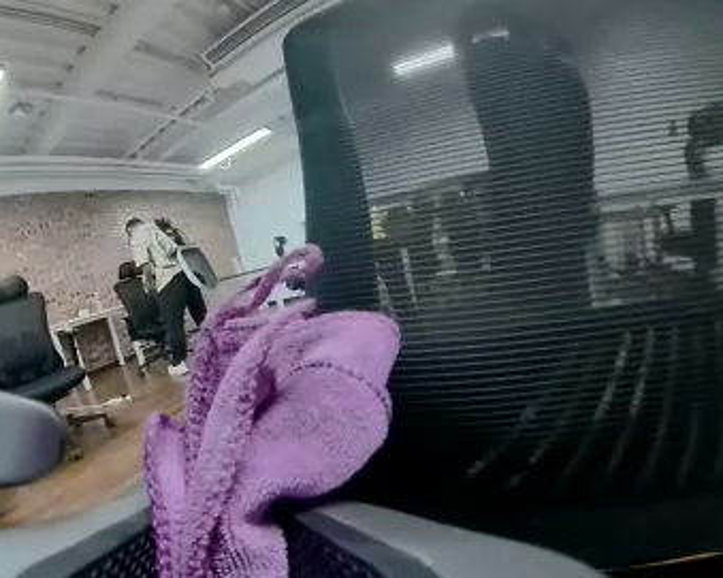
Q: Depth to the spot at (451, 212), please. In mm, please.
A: around 197 mm
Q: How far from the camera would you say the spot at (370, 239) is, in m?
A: around 0.204 m
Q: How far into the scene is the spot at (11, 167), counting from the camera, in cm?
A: around 189.8 cm
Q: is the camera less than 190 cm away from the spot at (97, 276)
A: no
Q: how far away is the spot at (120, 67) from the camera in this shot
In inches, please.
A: around 84.0 in
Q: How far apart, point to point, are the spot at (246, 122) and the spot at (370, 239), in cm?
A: around 492.9 cm
